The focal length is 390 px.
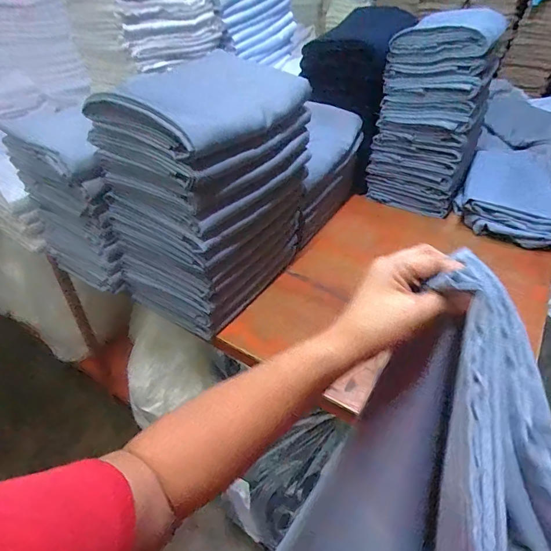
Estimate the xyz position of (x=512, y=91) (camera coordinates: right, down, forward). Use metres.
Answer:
(1.280, -0.991, 2.132)

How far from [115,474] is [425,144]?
1.15m

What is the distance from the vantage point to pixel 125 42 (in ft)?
3.49

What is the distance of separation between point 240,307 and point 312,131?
0.42 m

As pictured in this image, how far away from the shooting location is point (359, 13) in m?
1.25

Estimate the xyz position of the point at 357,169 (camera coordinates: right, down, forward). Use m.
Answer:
(0.275, -0.354, 1.321)

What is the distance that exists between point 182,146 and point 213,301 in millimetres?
312

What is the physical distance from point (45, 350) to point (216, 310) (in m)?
0.94

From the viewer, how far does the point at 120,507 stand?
10.22 inches

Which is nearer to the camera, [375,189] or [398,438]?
[398,438]

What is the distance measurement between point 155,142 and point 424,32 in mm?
829

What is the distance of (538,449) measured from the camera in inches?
11.75

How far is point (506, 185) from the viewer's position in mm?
1243

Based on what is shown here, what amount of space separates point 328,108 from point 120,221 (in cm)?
52.3

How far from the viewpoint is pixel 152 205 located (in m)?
0.72

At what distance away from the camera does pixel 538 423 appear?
0.991 feet

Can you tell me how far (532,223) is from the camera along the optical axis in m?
1.12

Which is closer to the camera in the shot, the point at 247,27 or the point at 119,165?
the point at 119,165

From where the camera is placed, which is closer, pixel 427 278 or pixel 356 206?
pixel 427 278

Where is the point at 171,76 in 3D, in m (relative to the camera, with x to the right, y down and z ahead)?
(-0.182, -0.350, 0.696)

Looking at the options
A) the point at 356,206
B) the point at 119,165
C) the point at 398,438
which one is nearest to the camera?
the point at 398,438

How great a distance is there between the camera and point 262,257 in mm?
877

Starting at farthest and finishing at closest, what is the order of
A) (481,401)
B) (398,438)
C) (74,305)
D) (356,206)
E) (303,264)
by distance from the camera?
(74,305), (356,206), (303,264), (398,438), (481,401)
